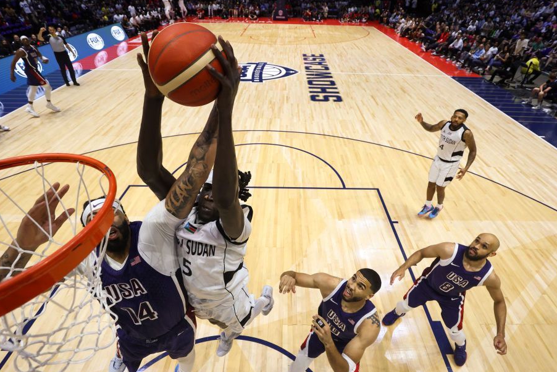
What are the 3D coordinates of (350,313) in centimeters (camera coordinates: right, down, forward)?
(54, 95, 252)

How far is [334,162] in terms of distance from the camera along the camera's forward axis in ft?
20.5

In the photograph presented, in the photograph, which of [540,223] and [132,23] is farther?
[132,23]

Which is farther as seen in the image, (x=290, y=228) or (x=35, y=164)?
(x=290, y=228)

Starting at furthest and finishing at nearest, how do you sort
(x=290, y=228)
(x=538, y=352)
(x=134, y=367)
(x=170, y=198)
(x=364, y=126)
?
(x=364, y=126) > (x=290, y=228) > (x=538, y=352) > (x=134, y=367) > (x=170, y=198)

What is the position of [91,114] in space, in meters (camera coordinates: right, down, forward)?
(-4.47, -1.73, 8.25)

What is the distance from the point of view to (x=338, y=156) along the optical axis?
21.2 feet

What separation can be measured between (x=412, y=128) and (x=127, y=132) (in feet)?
20.7

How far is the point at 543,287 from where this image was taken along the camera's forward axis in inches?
155

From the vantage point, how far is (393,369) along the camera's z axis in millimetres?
3115

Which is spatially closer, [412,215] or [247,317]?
[247,317]

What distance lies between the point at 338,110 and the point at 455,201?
13.4 feet

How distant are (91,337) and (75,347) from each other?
0.46ft

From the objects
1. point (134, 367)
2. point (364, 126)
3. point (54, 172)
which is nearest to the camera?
point (134, 367)

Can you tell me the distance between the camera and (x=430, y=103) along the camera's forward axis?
9.12m

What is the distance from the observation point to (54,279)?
4.47 ft

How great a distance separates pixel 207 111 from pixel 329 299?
22.4ft

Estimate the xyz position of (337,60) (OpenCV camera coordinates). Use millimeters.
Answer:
(2317, -4893, 13163)

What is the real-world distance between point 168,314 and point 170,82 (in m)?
1.41

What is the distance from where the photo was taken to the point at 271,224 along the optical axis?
188 inches

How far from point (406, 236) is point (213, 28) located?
18.4 m

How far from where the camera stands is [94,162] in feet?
6.45

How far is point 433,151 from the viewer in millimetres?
6681
